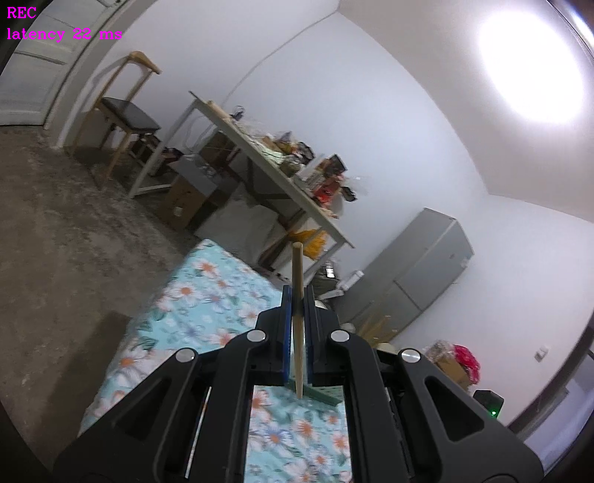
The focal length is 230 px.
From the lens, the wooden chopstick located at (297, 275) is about 0.12 meters away.
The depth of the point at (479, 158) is 2.22 meters.
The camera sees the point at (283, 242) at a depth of 2.03 meters.
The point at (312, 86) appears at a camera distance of 2.08 meters.
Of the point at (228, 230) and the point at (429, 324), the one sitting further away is the point at (429, 324).
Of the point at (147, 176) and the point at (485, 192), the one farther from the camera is the point at (485, 192).
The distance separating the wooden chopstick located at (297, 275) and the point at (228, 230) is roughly 1.48 meters.
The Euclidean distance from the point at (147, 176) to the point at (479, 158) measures 3.71 meters.
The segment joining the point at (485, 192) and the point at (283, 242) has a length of 2.94 meters.
